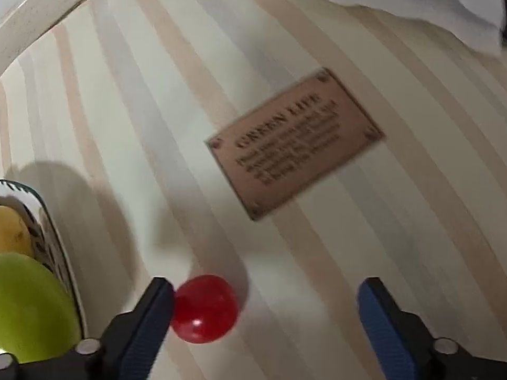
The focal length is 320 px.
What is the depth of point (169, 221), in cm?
15.3
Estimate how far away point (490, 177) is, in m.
0.129
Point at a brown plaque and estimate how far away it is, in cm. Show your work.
Location: (294, 143)
Opposite edges: (228, 183), (356, 98)
Size in pixels = sqrt((356 - 228)**2 + (183 - 98)**2) = 154 px
Actual size ~ 7.5 cm
Distance = focal length * actual size / size in pixels = 320 * 7.5 / 154 = 15.6 cm
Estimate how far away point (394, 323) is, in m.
0.082
